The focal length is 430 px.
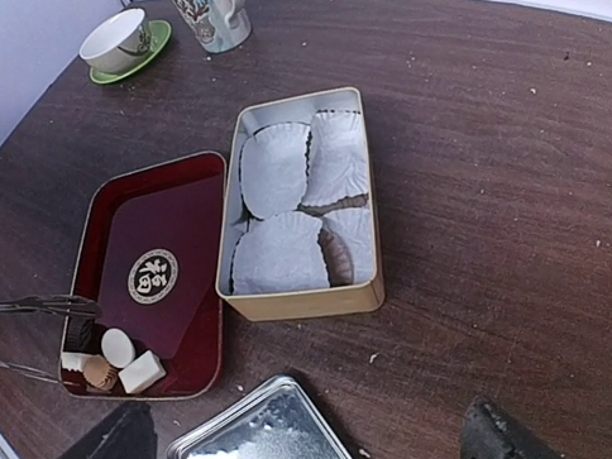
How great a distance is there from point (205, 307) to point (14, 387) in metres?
0.244

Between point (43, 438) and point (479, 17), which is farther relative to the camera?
point (479, 17)

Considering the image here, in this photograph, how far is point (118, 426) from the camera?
0.261 feet

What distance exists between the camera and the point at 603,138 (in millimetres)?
323

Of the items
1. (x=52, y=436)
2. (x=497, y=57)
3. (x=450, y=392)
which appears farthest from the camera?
(x=497, y=57)

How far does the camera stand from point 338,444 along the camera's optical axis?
0.867ft

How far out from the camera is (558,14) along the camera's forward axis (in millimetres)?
414

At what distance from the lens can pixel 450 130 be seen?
1.230ft

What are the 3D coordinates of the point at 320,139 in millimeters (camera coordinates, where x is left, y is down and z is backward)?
(-13, -82, -390)

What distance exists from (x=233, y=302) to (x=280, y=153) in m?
0.158

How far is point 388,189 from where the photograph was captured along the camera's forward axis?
14.26 inches

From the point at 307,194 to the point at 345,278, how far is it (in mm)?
85

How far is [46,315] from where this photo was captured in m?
0.396

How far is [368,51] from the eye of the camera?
461 millimetres

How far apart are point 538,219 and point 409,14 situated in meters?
0.317

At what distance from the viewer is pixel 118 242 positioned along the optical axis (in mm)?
415

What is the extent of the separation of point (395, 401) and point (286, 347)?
3.59 inches

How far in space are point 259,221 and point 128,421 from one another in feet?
0.961

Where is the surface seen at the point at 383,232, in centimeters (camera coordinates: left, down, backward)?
(-6.3, 0.2, -34.3)

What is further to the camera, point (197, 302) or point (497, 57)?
point (497, 57)

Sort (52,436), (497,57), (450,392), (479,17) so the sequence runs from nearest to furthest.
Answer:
1. (450,392)
2. (52,436)
3. (497,57)
4. (479,17)

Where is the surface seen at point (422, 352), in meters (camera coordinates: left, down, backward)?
(-0.082, 0.087, -0.287)

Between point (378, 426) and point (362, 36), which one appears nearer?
point (378, 426)
